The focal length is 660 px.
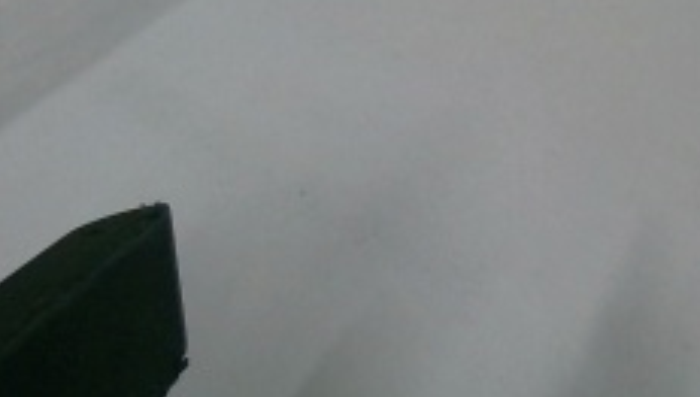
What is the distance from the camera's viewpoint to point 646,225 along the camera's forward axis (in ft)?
0.490

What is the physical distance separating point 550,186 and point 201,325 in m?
0.085

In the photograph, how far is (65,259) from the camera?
0.075 meters

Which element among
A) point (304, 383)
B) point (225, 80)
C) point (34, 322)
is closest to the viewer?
point (34, 322)

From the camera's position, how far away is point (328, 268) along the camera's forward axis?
143 millimetres

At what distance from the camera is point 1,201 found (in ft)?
0.498

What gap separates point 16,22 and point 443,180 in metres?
0.120

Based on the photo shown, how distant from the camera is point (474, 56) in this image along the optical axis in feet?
0.594

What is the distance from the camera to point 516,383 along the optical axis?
128mm

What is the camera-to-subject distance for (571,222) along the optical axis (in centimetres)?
15.0

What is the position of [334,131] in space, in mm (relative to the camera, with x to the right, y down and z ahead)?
(-3, -17, 165)

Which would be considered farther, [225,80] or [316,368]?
[225,80]

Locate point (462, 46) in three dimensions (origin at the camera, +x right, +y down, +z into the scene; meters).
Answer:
(0.032, -0.043, 0.183)

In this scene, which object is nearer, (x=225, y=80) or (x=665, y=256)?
(x=665, y=256)

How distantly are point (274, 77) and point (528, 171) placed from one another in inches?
2.75

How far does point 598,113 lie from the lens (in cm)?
16.9

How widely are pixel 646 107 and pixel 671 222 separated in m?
0.038

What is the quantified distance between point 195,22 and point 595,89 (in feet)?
0.366

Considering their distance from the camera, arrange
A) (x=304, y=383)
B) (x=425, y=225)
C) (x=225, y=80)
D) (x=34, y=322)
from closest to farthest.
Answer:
(x=34, y=322), (x=304, y=383), (x=425, y=225), (x=225, y=80)

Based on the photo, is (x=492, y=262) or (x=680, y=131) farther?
(x=680, y=131)

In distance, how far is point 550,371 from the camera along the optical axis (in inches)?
5.09

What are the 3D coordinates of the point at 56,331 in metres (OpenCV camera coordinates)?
(-0.027, 0.012, 0.065)
